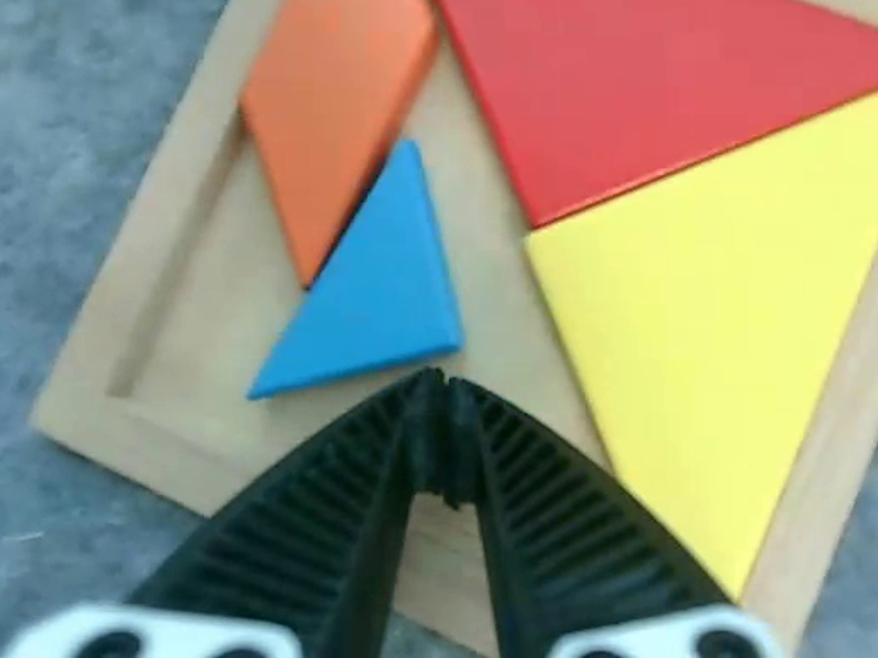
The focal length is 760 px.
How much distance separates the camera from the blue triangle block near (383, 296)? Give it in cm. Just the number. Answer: 11.9
